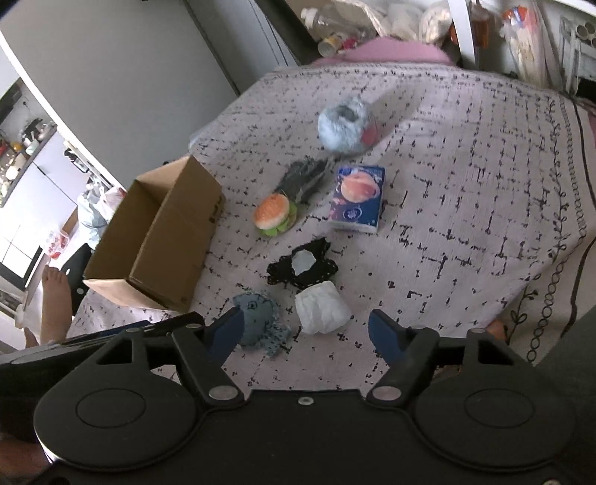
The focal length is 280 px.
| the black lacy cloth seen at (x=301, y=267) distance from lens | 26.3 centimeters. |
| measured depth of the surface at (x=531, y=321) | 17.0 centimeters. |
| far object the tissue pack seen at (x=357, y=197) vs the surface at (x=333, y=347) | The tissue pack seen at (x=357, y=197). |
| the burger toy seen at (x=273, y=214) z-depth | 30.5 centimeters. |
| the white wad seen at (x=322, y=305) observed depth | 23.0 centimeters. |
| camera-to-surface at (x=294, y=160) distance | 40.0 centimeters. |
| the surface at (x=370, y=72) observed depth | 45.8 centimeters. |
| the surface at (x=526, y=323) camera range | 17.1 centimeters. |
